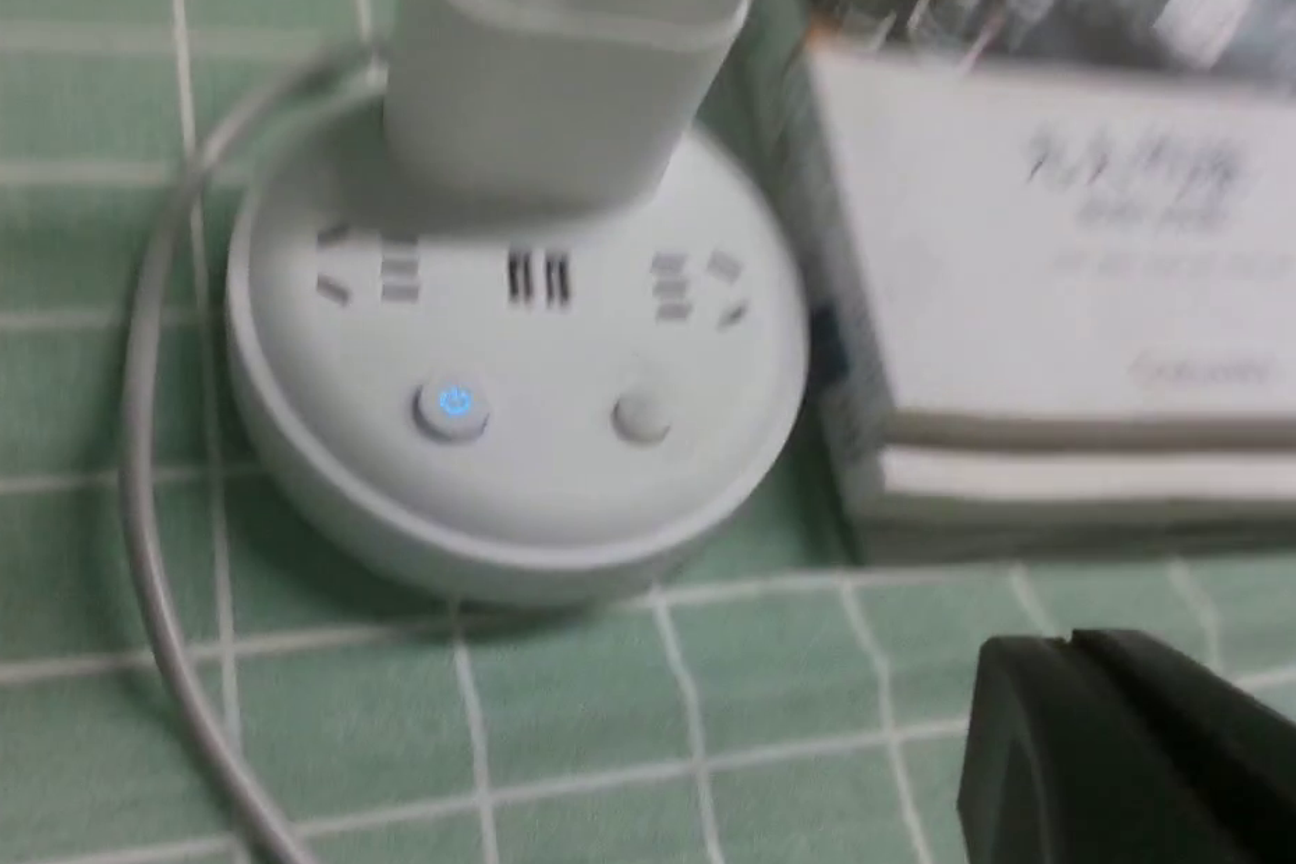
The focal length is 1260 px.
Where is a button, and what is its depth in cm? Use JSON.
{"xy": [452, 411], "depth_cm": 26.1}
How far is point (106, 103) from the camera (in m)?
0.315
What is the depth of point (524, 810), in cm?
26.0
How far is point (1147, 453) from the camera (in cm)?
31.4
